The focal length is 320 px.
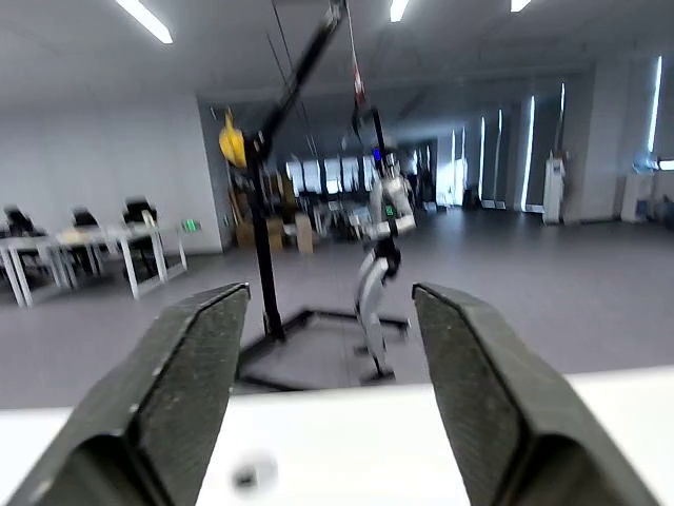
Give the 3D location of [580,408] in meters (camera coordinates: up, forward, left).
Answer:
(-0.023, 0.054, -0.042)

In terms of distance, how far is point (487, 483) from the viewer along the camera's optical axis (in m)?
0.062

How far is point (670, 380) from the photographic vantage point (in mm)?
475

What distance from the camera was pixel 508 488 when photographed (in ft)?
0.184

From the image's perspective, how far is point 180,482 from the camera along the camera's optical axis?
65 millimetres

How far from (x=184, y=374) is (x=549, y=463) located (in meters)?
0.068

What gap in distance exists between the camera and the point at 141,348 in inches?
2.59

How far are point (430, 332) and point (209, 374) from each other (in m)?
0.058

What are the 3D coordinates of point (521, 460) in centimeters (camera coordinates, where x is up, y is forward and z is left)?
(-3.1, 5.2, -3.1)

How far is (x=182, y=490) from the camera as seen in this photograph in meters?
0.066

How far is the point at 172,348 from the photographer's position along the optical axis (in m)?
0.064

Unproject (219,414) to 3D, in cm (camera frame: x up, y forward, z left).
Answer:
(-3.7, 8.3, 3.0)

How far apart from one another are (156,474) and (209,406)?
0.062ft

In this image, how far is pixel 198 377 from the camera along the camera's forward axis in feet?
0.234

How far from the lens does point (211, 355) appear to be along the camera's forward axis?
0.077m

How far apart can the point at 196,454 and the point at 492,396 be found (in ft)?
0.207
